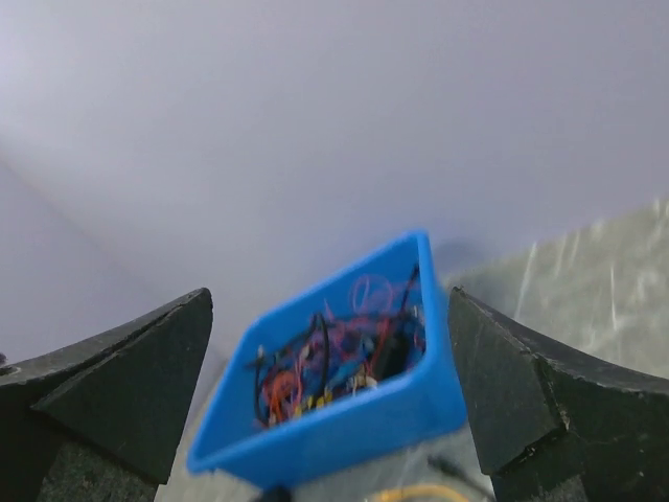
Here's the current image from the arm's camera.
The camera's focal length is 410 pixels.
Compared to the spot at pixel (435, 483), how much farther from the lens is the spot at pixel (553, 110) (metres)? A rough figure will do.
About 0.08 m
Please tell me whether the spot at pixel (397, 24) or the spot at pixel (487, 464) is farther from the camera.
The spot at pixel (397, 24)
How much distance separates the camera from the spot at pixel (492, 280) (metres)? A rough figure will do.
About 0.63 m
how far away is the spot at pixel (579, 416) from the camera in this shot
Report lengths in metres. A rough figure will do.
About 0.07 m
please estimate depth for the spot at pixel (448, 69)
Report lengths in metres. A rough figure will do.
About 0.52 m
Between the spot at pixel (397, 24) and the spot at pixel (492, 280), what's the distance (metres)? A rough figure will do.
About 0.39 m
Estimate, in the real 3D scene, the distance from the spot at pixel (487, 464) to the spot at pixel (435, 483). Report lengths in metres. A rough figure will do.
About 0.38 m
